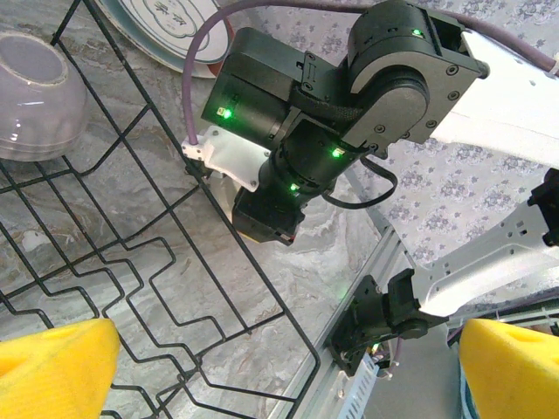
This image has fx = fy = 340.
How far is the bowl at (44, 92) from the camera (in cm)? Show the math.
Real size ≈ 9.6 cm
Edges: (44, 42), (44, 159)
Apparent size = 159 − 42 = 117 px
Distance = focal length × real size ÷ apparent size = 340 × 9.6 ÷ 117 = 27.9 cm
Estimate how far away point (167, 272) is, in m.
0.377
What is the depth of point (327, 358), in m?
0.499
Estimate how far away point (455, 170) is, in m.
0.722
